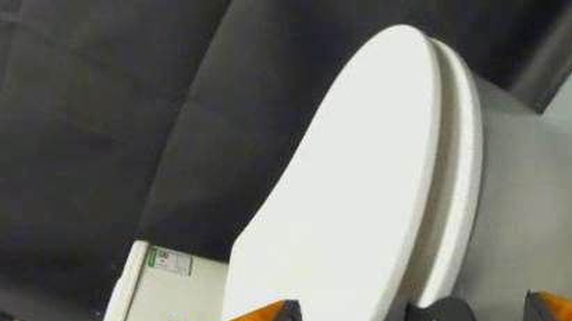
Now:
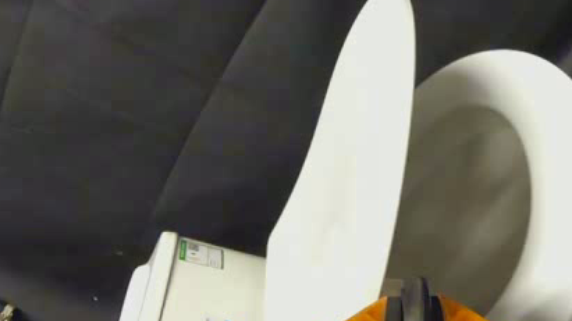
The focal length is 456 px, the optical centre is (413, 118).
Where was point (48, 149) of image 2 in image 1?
[38, 169]
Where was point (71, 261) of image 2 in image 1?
[71, 277]
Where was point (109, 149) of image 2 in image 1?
[93, 167]
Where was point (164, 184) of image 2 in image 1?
[147, 197]
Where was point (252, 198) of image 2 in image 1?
[226, 208]
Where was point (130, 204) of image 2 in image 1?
[115, 218]
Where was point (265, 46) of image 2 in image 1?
[227, 59]
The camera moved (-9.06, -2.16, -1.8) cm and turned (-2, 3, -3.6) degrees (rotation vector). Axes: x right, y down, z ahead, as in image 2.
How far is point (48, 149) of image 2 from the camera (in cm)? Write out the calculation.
Same point in image 1: (38, 169)
Lens distortion: too large to triangulate
Depth ≈ 64.1 cm
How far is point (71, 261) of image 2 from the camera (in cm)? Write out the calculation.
Same point in image 1: (71, 277)
Lens distortion: too large to triangulate
Depth ≈ 76.0 cm
